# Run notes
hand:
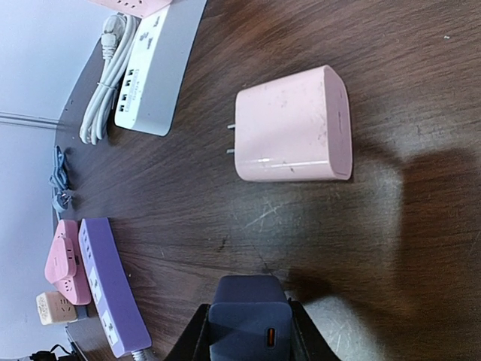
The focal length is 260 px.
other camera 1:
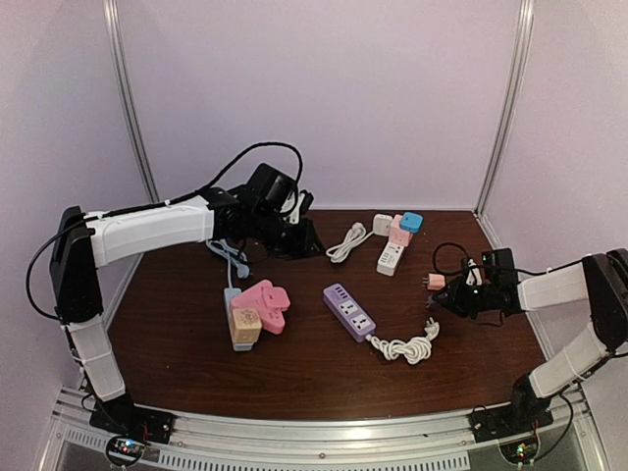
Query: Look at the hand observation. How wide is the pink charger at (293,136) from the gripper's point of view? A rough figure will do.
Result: That'd be about 2 in.
